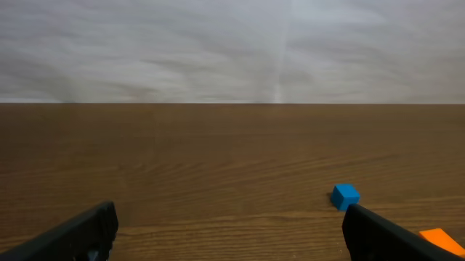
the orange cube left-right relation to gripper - Right.
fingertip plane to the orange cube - 15.4 centimeters.
